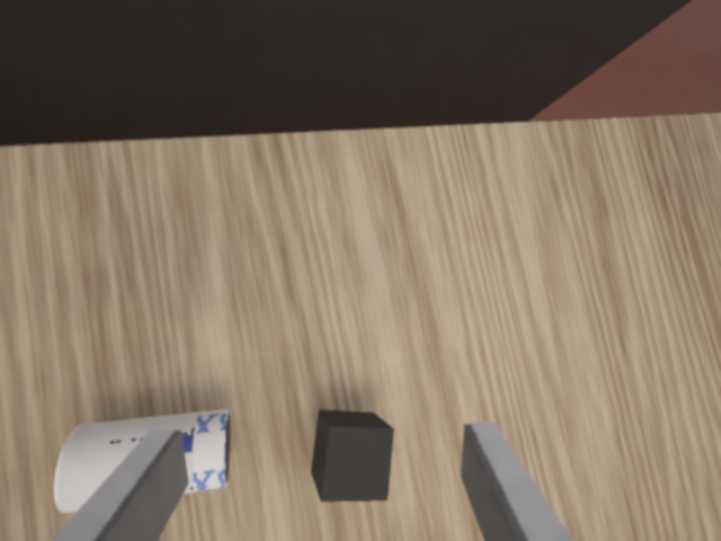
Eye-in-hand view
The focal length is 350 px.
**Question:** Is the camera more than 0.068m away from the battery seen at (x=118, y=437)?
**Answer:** Yes

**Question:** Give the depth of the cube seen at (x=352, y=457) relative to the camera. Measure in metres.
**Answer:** I'd estimate 0.166m.

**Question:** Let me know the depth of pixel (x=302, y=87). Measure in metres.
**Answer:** Around 0.482m.

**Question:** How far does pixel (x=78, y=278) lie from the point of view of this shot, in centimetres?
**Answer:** The camera is 17.3cm from pixel (x=78, y=278).

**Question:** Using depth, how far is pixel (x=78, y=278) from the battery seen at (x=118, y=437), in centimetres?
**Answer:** Around 8.0cm.

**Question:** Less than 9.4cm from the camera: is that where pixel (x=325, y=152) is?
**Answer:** No

